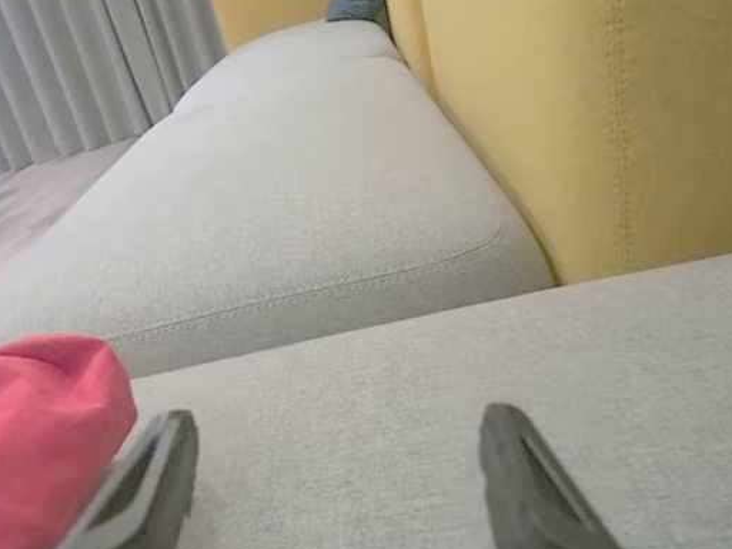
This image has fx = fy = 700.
Q: does the camera sit more than 600 cm from the spot at 298,22
Write 1 for yes and 0 for no.
A: 0
Q: does the camera sit more than 130 cm from the spot at 151,283
Write 1 for yes and 0 for no.
A: 0
Q: does the camera sit more than 200 cm from the spot at 89,46
Write 1 for yes and 0 for no.
A: 1
Q: does the camera sit more than 600 cm from the spot at 260,39
Write 1 for yes and 0 for no.
A: 0
Q: does the camera sit more than 40 cm from the spot at 483,91
Write 1 for yes and 0 for no.
A: 1
Q: does the camera sit more than 10 cm from the spot at 130,402
Write 1 for yes and 0 for no.
A: 1
